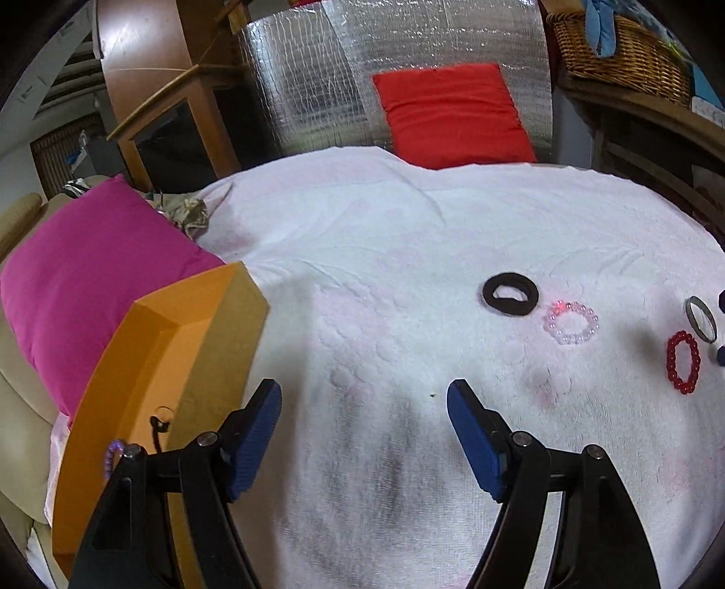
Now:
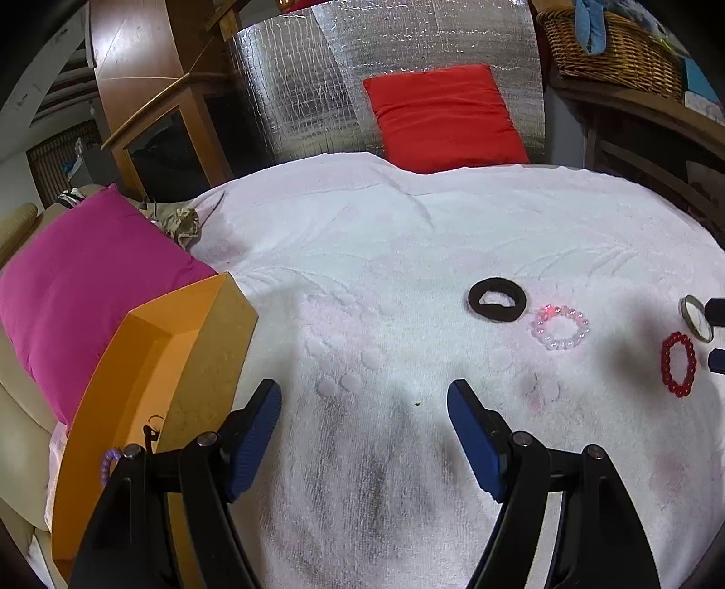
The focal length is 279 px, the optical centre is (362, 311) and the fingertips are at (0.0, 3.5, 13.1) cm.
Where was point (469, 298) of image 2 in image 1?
[483, 292]
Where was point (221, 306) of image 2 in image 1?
[233, 296]
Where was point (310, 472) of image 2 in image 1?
[326, 463]
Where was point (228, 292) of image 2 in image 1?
[240, 281]
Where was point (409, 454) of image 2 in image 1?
[425, 444]
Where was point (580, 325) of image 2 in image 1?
[590, 321]
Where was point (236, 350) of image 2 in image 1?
[248, 341]
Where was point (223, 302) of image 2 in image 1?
[235, 291]
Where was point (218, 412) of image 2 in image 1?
[228, 403]
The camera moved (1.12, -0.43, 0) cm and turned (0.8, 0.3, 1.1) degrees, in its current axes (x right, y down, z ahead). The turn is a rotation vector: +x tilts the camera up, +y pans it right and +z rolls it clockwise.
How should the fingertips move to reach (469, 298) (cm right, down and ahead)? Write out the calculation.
In image 1: (483, 292)
Lens distortion: too large to triangulate
Estimated depth ≈ 21.6 cm
Right of the camera ≈ 8.8 cm
Down from the camera ≈ -1.1 cm
Offset = (right, down, depth) - fingertips = (8.8, -1.1, 21.6) - (0.0, 3.5, 13.1) = (8.8, -4.6, 8.5) cm
Is that point where the fingertips would close? no
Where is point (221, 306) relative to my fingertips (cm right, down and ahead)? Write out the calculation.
In image 1: (233, 296)
Lens distortion: too large to triangulate
Estimated depth ≈ 22.0 cm
Right of the camera ≈ -12.2 cm
Down from the camera ≈ -0.4 cm
Offset = (right, down, depth) - fingertips = (-12.2, -0.4, 22.0) - (0.0, 3.5, 13.1) = (-12.2, -3.9, 8.9) cm
Is that point where the fingertips would close? no
